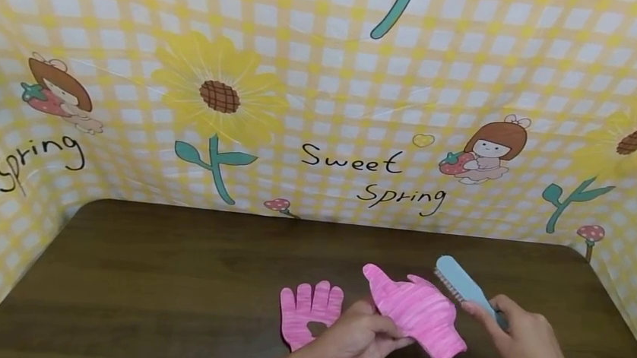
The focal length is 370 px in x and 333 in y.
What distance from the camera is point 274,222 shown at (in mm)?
747

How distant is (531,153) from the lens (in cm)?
55.9

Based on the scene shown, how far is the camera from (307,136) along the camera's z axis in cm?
53.7

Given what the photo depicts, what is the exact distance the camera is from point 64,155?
0.65 metres

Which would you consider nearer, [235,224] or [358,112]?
[358,112]

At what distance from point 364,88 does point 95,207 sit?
1.938 feet

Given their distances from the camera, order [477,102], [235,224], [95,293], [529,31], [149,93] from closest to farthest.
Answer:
1. [529,31]
2. [477,102]
3. [149,93]
4. [95,293]
5. [235,224]

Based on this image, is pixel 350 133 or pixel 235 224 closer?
pixel 350 133

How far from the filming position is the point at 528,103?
48.6cm

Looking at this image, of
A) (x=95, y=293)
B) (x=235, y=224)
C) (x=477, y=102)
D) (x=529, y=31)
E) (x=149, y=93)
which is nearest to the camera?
(x=529, y=31)

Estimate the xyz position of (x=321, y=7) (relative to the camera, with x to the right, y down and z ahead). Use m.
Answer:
(0.003, -0.201, 0.380)

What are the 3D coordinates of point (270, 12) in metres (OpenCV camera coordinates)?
(-0.052, -0.200, 0.394)

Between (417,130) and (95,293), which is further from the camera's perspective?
(95,293)

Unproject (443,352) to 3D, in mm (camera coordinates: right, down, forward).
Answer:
(148, 226, 443)

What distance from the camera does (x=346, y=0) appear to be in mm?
373

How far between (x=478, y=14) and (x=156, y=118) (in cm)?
45.6

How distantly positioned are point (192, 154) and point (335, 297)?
34.9 centimetres

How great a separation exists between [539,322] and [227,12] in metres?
0.52

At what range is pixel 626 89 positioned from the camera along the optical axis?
0.46 metres

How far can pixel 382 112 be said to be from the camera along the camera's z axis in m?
0.49

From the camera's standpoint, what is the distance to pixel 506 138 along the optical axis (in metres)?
0.54

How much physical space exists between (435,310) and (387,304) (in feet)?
0.21

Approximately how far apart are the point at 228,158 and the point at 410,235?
15.96 inches
